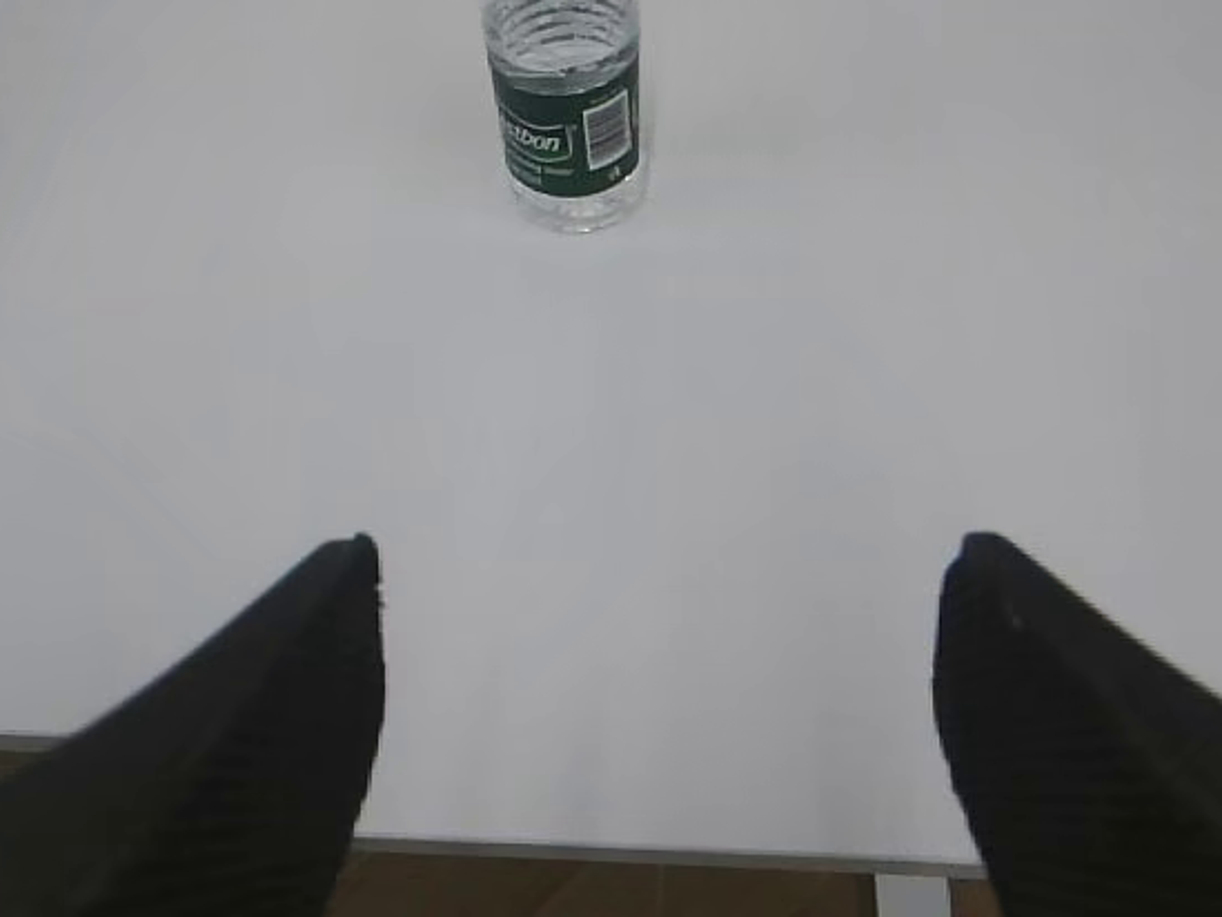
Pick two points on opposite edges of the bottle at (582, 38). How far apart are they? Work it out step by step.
Real size ≈ 5.7 cm
Edges: (483, 42), (639, 36)
Size in pixels = √((639 - 483)² + (42 - 36)²) = 156 px
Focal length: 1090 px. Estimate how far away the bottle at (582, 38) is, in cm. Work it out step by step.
Distance from the camera = focal length · real size / size in pixels = 1090 · 5.7 / 156 = 39.8 cm
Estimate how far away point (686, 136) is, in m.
0.501
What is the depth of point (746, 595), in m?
0.362
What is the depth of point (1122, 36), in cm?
53.7
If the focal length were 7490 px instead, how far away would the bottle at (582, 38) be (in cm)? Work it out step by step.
Distance from the camera = focal length · real size / size in pixels = 7490 · 5.7 / 156 = 273.7 cm
